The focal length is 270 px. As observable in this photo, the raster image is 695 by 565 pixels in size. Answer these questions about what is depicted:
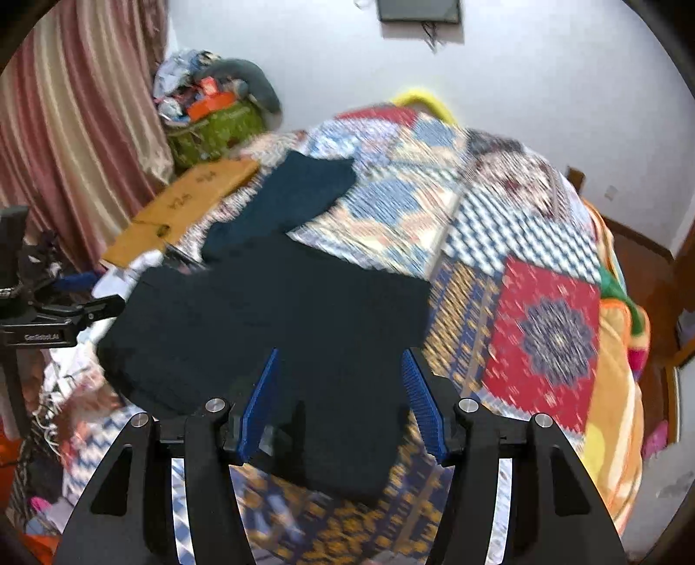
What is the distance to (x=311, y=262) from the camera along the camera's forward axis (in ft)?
0.900

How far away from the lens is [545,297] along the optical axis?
0.269m

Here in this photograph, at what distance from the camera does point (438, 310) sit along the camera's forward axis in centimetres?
26.2

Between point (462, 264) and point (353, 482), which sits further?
point (462, 264)

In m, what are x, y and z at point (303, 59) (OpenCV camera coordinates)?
(-0.199, -1.299, 1.102)

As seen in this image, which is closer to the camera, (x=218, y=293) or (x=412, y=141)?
(x=218, y=293)

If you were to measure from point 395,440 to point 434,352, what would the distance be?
0.302ft

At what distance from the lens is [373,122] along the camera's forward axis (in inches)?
23.79

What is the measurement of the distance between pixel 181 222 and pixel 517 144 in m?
0.849

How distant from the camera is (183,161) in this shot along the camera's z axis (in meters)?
1.424

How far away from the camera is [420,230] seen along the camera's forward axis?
1.114 ft

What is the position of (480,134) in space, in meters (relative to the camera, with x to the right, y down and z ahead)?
(0.358, -0.390, 0.532)

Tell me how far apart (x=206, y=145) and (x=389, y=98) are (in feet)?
3.542

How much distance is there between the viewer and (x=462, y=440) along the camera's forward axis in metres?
0.062

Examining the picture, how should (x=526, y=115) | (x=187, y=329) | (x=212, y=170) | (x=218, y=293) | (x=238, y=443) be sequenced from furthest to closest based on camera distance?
1. (x=526, y=115)
2. (x=212, y=170)
3. (x=218, y=293)
4. (x=187, y=329)
5. (x=238, y=443)

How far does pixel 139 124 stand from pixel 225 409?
1950 millimetres

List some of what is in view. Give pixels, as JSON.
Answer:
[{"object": "pink curtain", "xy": [74, 131]}]

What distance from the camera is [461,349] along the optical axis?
22.7cm
